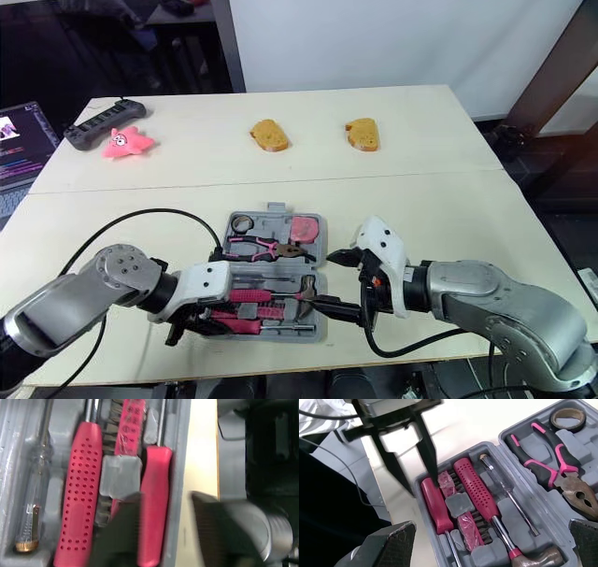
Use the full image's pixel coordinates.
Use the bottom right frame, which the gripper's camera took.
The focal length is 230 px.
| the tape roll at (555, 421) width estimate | 4.4 centimetres |
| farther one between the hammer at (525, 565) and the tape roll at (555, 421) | the tape roll |
